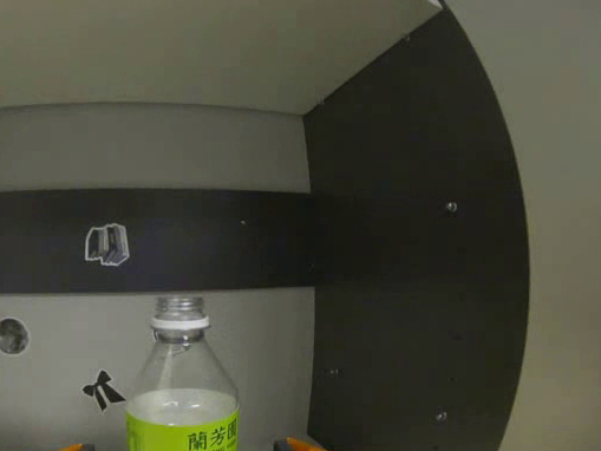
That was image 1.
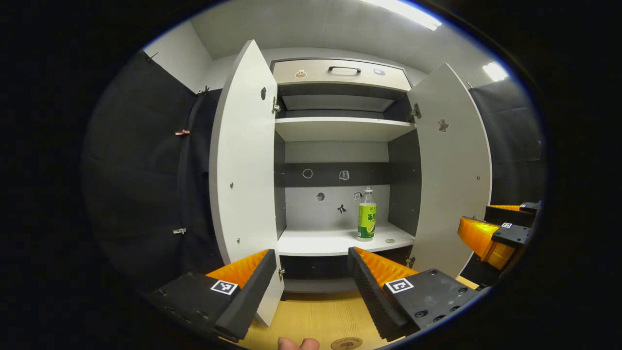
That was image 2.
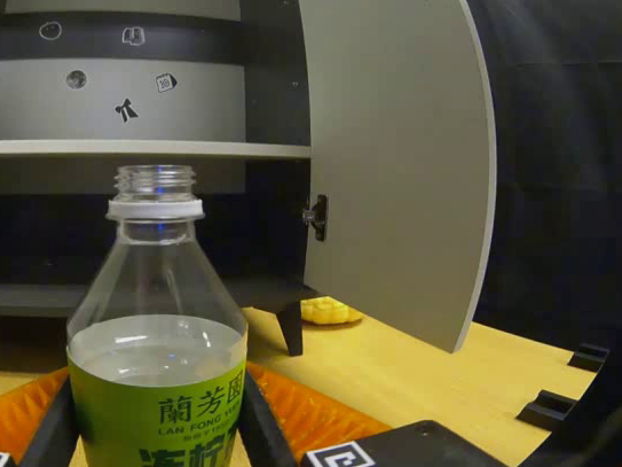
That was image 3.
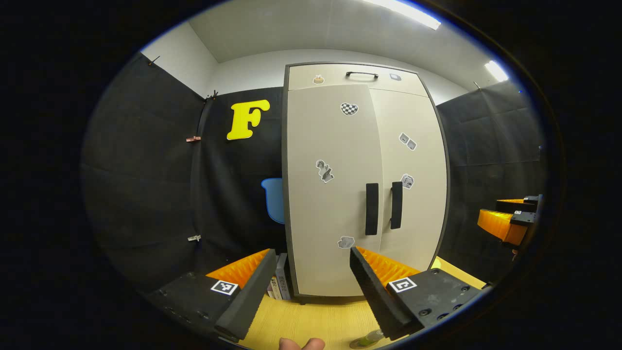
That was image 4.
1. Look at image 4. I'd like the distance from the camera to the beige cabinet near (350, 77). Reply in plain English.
The beige cabinet near (350, 77) sits 13.0 centimeters from the camera.
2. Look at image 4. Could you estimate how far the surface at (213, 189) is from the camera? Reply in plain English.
Relative to the camera, the surface at (213, 189) sits at a depth of 32.7 centimeters.
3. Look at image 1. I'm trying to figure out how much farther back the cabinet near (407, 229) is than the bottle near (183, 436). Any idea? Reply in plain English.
Along the optical axis, the cabinet near (407, 229) lies beyond the bottle near (183, 436) by 14.5 centimeters.
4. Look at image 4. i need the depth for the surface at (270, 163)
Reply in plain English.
Along the camera's viewing axis, the surface at (270, 163) is 31.8 centimeters out.
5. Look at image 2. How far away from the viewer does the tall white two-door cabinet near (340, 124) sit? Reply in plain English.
From the lens, the tall white two-door cabinet near (340, 124) is about 48.5 centimeters away.
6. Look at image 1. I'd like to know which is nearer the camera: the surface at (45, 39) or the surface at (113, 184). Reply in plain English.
Of the surface at (45, 39) and the surface at (113, 184), the one in front from the camera's view is the surface at (45, 39).
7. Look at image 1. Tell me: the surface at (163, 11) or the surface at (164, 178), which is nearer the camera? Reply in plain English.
For the surface at (163, 11) versus the surface at (164, 178), closer to the camera is the surface at (163, 11).
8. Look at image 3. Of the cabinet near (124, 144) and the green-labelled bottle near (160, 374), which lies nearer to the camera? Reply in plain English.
Measured from the camera, the closer of the cabinet near (124, 144) and the green-labelled bottle near (160, 374) is the green-labelled bottle.
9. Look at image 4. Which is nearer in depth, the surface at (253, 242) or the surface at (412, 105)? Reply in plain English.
Measured from the camera, the closer of the surface at (253, 242) and the surface at (412, 105) is the surface at (412, 105).
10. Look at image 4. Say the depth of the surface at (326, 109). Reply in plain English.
The surface at (326, 109) appears at a camera distance of 12.9 centimeters.
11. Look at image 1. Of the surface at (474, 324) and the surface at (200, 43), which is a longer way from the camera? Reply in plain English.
Of the surface at (474, 324) and the surface at (200, 43), the one sitting further away is the surface at (200, 43).
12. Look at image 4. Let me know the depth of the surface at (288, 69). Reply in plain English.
The camera depth at the surface at (288, 69) is 13.5 centimeters.
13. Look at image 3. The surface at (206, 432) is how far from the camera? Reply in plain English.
The camera sees the surface at (206, 432) at a depth of 10.1 centimeters.
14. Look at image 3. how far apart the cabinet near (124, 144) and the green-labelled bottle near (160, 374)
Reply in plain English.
The direct distance between the cabinet near (124, 144) and the green-labelled bottle near (160, 374) works out to 32.4 centimeters.
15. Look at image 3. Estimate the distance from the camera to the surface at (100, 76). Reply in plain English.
The surface at (100, 76) lies at roughly 51.8 centimeters from the camera.
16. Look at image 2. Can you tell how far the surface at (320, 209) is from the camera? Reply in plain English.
Measured from the camera, the surface at (320, 209) is 69.0 centimeters away.
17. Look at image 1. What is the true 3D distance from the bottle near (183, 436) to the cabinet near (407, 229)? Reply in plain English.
The cabinet near (407, 229) lies at a distance from the bottle near (183, 436) of about 22.8 centimeters.
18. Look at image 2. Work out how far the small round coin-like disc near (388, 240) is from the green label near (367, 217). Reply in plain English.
The segment joining the small round coin-like disc near (388, 240) and the green label near (367, 217) has a length of 13.9 centimeters.
